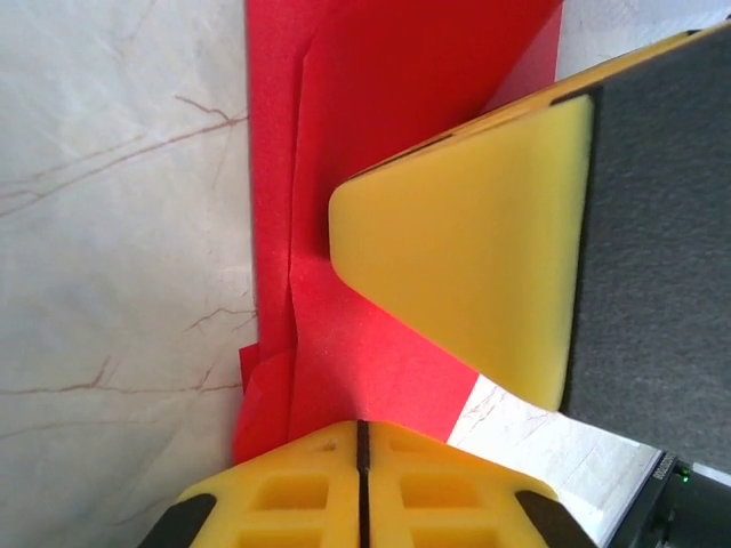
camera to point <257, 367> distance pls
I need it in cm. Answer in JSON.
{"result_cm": 7}
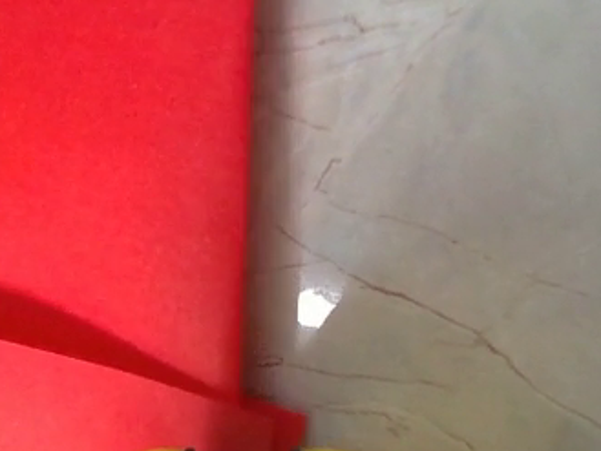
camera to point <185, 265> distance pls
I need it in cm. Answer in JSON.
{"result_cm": 9}
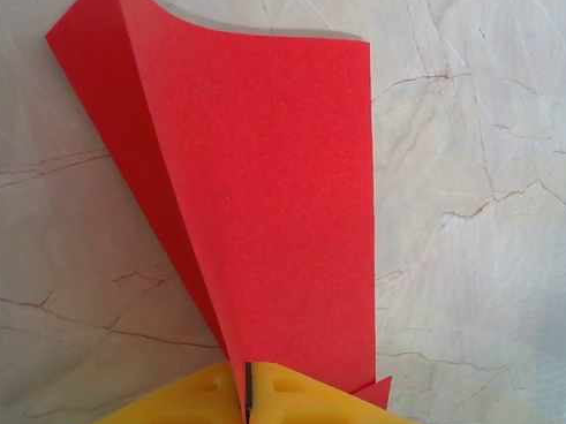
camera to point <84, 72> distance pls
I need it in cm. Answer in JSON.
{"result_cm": 8}
